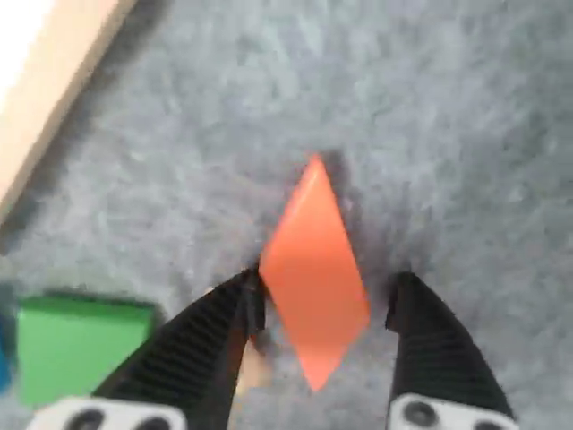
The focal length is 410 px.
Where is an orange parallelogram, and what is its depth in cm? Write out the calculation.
Position in the image: (309, 269)
Endpoints: (267, 288), (354, 260)
Size in pixels = sqrt((354 - 267)^2 + (288 - 260)^2) = 91 px
Physical size ≈ 2.4 cm
Depth = focal length * physical size / size in pixels = 410 * 2.4 / 91 = 10.8 cm
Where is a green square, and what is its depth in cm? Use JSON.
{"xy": [74, 340], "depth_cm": 11.5}
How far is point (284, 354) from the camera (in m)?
0.13
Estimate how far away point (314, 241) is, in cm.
10.4
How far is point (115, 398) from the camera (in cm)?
7.5
